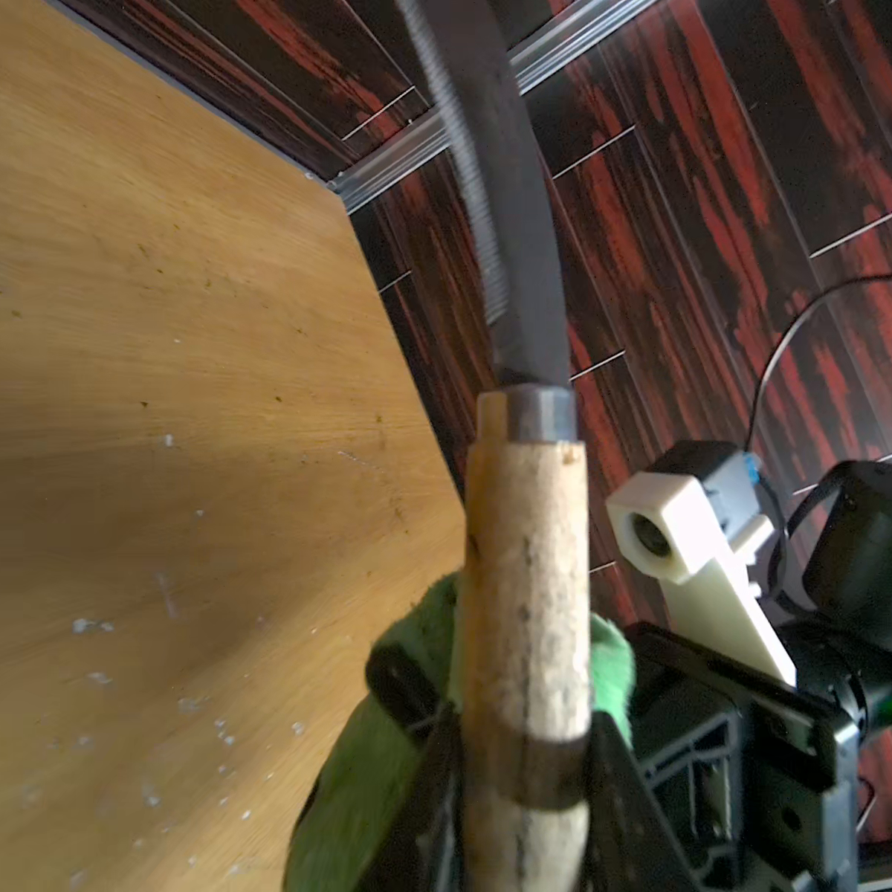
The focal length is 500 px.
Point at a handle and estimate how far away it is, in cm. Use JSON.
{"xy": [525, 716], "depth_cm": 7.5}
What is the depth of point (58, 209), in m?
0.30
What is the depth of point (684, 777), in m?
0.17
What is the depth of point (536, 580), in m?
0.07
